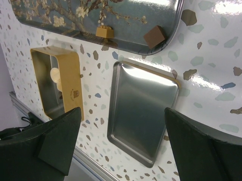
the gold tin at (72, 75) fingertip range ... 8.5 inches
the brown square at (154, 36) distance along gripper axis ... 3.7 inches
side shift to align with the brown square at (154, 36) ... 1.6 inches to the right
